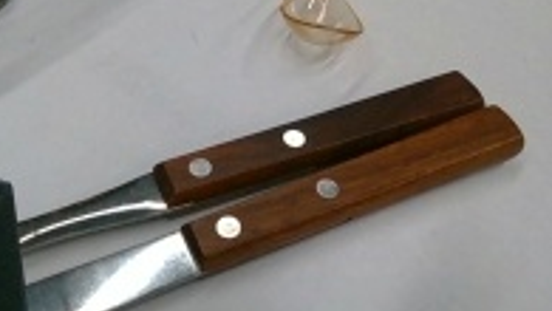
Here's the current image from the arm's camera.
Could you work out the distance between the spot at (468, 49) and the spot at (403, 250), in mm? 87 millimetres
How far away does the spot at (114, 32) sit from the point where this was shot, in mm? 199 millimetres
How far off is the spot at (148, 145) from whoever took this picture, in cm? 17.1 centimetres
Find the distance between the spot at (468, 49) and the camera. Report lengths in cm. 21.2 centimetres
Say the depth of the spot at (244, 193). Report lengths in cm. 16.0 centimetres
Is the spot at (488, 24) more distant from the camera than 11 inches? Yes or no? No
